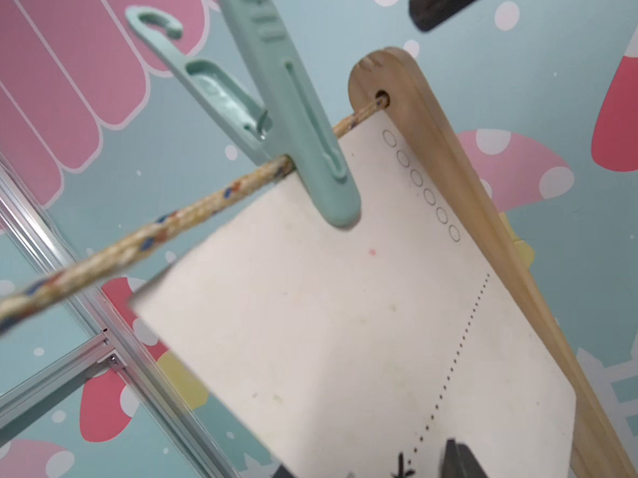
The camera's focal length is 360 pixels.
<question>How far from point x=93, y=227 is point x=412, y=109 (centimetres)?</question>
<answer>Roughly 56.4 cm.</answer>
<question>Of point x=412, y=109 and point x=93, y=227, which is a longer way from the camera?</question>
<answer>Point x=93, y=227.</answer>
<question>Which is nearer to the camera, would you say: point x=514, y=98 or point x=257, y=342?</question>
<answer>Point x=257, y=342.</answer>
